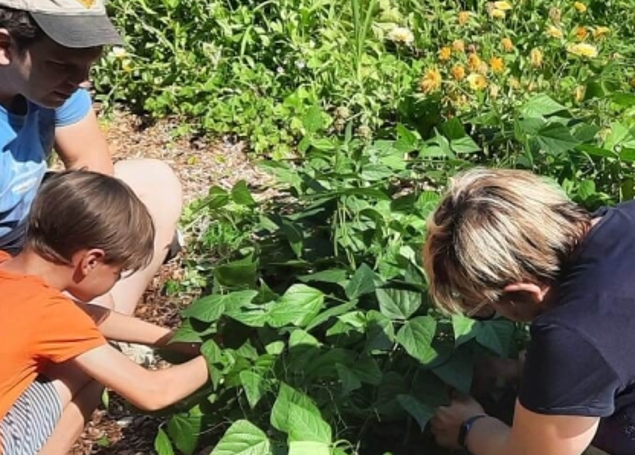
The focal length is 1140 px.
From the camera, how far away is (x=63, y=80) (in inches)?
116

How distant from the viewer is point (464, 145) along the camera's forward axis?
3336 millimetres

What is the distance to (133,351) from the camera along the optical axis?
3375 millimetres

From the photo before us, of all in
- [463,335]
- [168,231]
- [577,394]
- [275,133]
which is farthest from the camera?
[275,133]

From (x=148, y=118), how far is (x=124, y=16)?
1.55 feet

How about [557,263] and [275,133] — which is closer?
[557,263]

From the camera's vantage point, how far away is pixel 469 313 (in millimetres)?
2326

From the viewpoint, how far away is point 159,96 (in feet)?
14.5

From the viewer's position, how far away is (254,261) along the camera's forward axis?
10.0ft

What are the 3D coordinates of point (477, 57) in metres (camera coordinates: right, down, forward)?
(0.55, -0.58, 3.95)

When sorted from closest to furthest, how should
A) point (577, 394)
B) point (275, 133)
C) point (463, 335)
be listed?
point (577, 394) < point (463, 335) < point (275, 133)

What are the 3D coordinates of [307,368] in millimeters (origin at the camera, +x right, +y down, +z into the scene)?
(-24, 334, 2674)

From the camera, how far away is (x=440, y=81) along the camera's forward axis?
156 inches

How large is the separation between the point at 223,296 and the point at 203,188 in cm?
126

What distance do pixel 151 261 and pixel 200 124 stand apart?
1.09 metres

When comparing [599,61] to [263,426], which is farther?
[599,61]

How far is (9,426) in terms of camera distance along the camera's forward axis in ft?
8.83

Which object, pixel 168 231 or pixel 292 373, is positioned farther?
pixel 168 231

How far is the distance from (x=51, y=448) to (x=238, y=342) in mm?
544

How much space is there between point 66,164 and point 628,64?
2.03 meters

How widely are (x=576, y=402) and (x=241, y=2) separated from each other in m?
3.00

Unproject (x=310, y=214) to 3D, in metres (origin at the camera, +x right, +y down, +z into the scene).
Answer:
(-0.02, -0.03, 3.09)

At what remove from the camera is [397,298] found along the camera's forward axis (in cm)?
268
